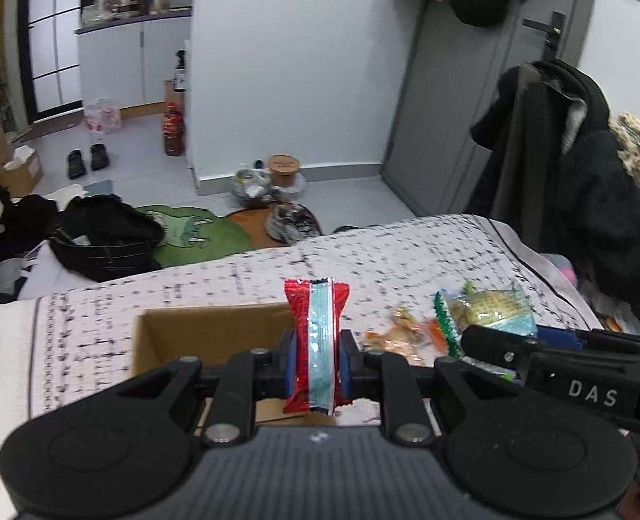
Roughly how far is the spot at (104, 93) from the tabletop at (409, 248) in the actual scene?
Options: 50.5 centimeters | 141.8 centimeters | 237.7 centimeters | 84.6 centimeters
237.7 centimeters
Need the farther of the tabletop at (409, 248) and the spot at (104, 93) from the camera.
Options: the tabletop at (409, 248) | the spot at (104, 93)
the spot at (104, 93)
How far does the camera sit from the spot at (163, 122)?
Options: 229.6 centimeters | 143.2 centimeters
143.2 centimeters
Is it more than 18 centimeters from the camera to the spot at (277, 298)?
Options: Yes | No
Yes
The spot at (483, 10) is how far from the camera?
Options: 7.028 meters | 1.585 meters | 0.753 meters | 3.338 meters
0.753 meters
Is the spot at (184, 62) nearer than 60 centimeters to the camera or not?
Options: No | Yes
No
